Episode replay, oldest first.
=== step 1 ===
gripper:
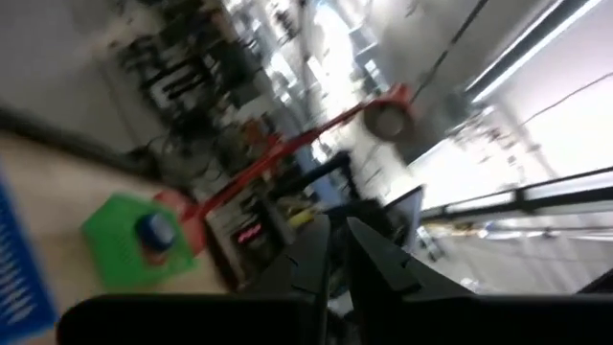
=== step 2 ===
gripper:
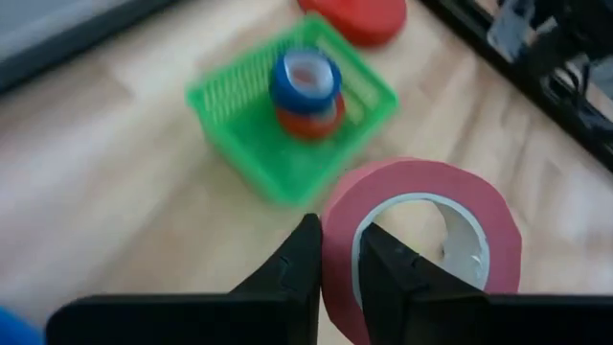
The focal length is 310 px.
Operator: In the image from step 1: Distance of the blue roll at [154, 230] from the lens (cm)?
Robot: 46.8
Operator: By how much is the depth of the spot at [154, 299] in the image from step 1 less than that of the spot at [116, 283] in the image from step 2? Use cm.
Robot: 20.5
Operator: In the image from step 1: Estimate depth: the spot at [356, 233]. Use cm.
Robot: 9.0
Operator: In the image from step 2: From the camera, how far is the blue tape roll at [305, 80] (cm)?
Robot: 28.9
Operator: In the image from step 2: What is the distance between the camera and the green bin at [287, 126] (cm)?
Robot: 31.5
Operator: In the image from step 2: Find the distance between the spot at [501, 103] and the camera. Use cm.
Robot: 50.0
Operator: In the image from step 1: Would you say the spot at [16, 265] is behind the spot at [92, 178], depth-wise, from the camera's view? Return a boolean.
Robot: false
